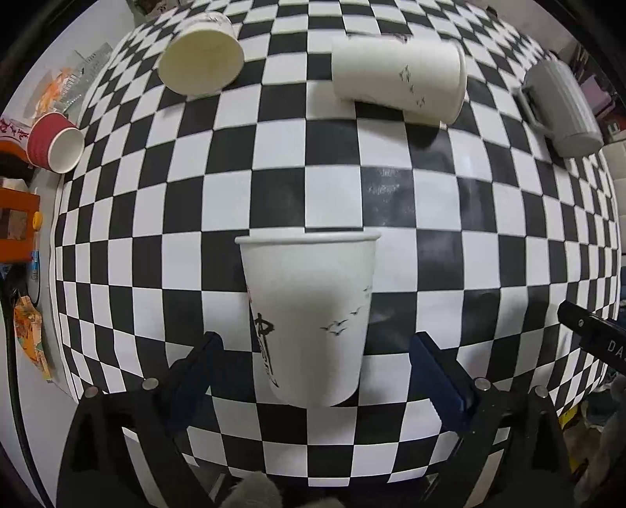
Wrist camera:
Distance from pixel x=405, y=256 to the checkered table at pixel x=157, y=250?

18.7 cm

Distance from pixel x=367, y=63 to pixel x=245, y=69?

12.3 cm

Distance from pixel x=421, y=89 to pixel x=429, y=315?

15.4 cm

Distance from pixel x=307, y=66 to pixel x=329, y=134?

8.2 cm

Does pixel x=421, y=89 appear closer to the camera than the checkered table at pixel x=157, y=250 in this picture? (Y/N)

Y

